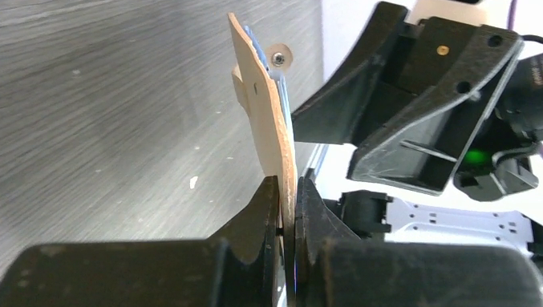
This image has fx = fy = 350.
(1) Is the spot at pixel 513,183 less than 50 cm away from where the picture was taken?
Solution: Yes
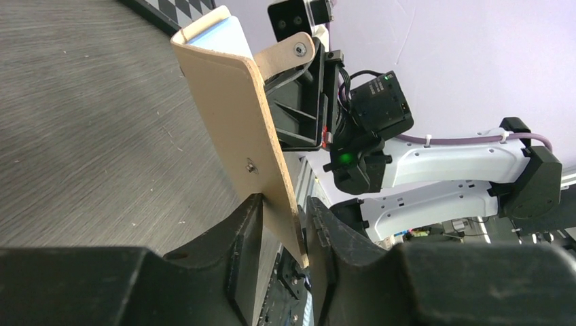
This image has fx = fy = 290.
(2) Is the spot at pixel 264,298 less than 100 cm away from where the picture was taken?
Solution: Yes
